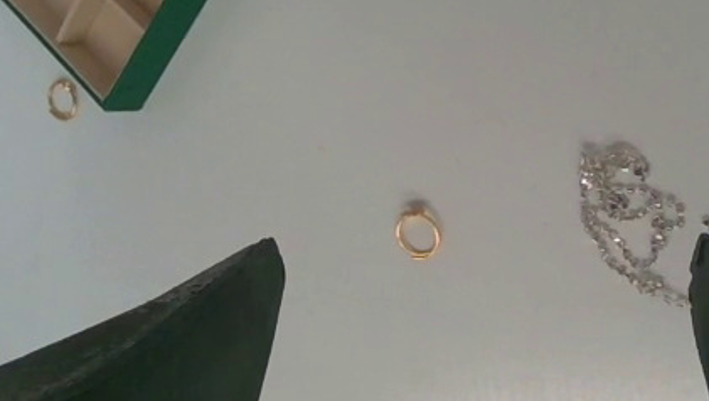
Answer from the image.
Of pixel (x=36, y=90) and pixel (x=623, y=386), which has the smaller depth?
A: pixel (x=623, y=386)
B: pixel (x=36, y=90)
A

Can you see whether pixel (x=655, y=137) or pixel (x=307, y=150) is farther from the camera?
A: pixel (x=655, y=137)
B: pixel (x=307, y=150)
B

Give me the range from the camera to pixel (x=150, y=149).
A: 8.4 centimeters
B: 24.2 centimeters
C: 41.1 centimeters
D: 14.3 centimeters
C

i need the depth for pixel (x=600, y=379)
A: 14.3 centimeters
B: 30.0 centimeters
B

